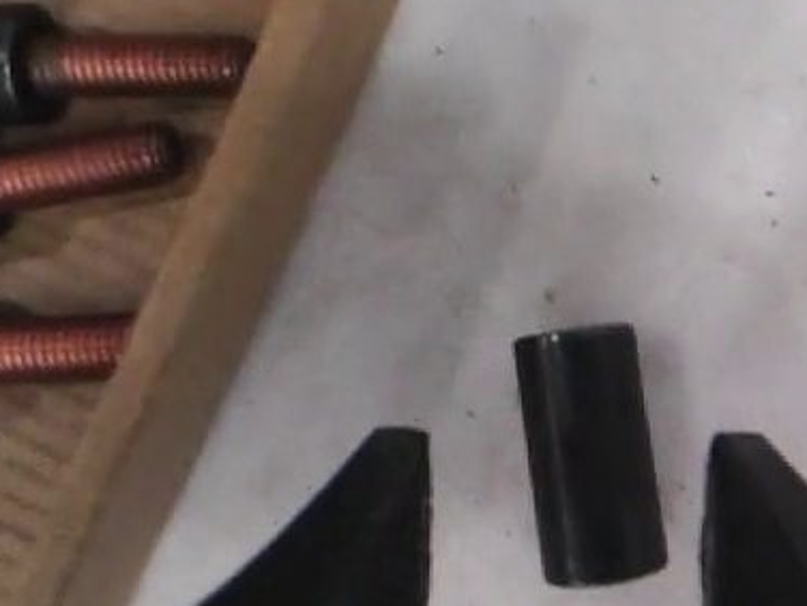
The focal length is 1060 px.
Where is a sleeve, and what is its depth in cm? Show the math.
Location: (589, 452)
Edge pixels: (572, 330), (608, 583)
Size in the image = sqrt((608 - 572)^2 + (583 - 330)^2) = 256 px
True size: about 3.4 cm
Depth = focal length * true size / size in the image = 1060 * 3.4 / 256 = 14.1 cm
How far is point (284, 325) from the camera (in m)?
0.163
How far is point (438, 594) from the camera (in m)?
0.158
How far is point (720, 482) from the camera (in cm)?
10.8
